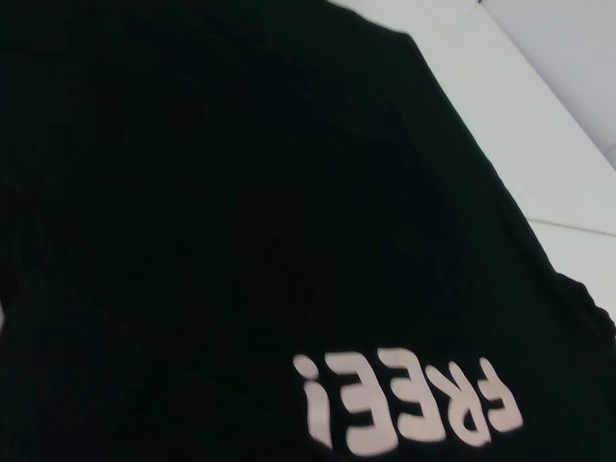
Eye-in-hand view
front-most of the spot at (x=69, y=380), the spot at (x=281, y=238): the spot at (x=69, y=380)
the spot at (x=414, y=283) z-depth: 402 millimetres
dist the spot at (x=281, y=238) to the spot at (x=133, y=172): 93 millimetres
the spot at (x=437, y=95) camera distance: 651 millimetres
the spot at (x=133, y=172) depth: 318 millimetres
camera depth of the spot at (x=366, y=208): 428 millimetres
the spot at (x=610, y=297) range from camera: 584 millimetres
